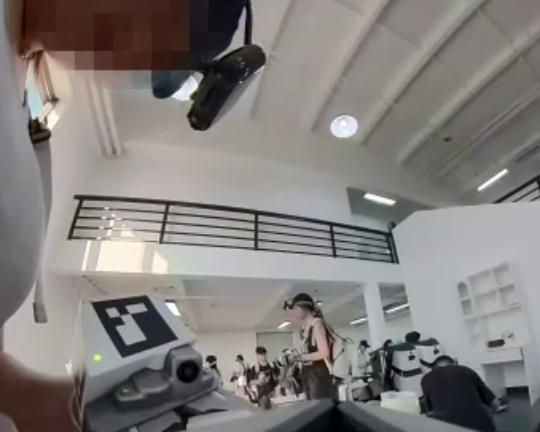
| direct distance point <470, 260>–point <225, 184> (m) | 4.51 |
| far object point <212, 337> vs point <470, 260> | point <212, 337> |
| nearest pick (point <244, 230>, point <378, 120>) | point <244, 230> |
| point-to-point distance point <212, 337>–point <244, 230> (m) | 4.13 |
| line length point <416, 75> to point <378, 120> (m) | 1.39 |
| estimated depth of point <225, 184> (m) | 4.78 |
| camera range to point <416, 75> (m) | 4.60 |
| range to point <236, 295> (m) | 4.72 |
